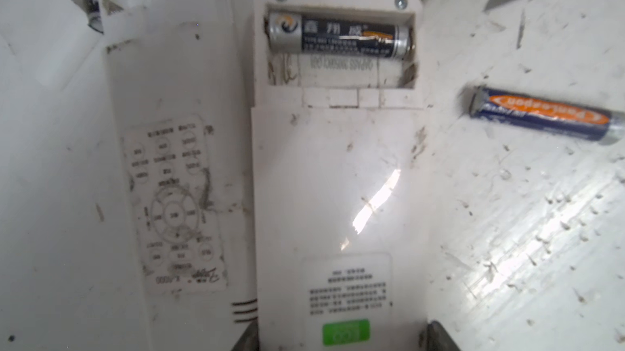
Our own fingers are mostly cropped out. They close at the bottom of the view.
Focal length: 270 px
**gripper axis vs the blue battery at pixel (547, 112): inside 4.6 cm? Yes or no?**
no

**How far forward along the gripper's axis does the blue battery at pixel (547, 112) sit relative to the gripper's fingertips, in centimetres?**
about 2.1 cm

